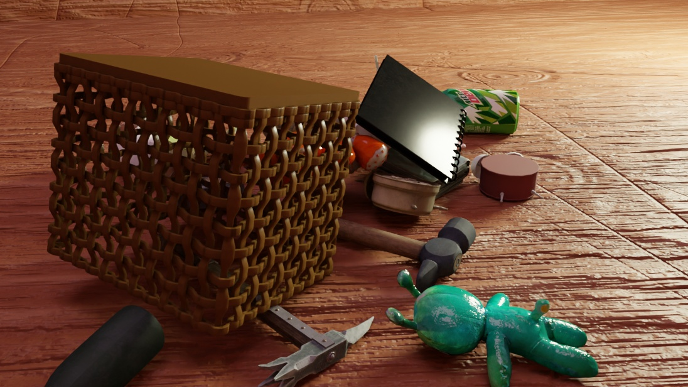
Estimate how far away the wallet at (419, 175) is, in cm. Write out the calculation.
Edge pixels: (371, 173), (467, 175)
Real size ~ 15.1 cm
Apparent size = sqrt((467 - 371)**2 + (175 - 173)**2) = 96 px
Focal length ~ 580 px
Distance = focal length * real size / apparent size = 580 * 15.1 / 96 = 91.2 cm
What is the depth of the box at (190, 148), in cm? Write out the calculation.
Edge pixels: (169, 148), (236, 132)
Real size ~ 11.3 cm
Apparent size = sqrt((236 - 169)**2 + (148 - 132)**2) = 69 px
Distance = focal length * real size / apparent size = 580 * 11.3 / 69 = 95.0 cm
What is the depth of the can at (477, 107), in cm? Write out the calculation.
Edge pixels: (442, 92), (518, 94)
Real size ~ 14.4 cm
Apparent size = sqrt((518 - 442)**2 + (94 - 92)**2) = 76 px
Distance = focal length * real size / apparent size = 580 * 14.4 / 76 = 109.9 cm
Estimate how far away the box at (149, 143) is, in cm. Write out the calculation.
Edge pixels: (119, 125), (176, 142)
Real size ~ 10.1 cm
Apparent size = sqrt((176 - 119)**2 + (142 - 125)**2) = 59 px
Distance = focal length * real size / apparent size = 580 * 10.1 / 59 = 99.3 cm
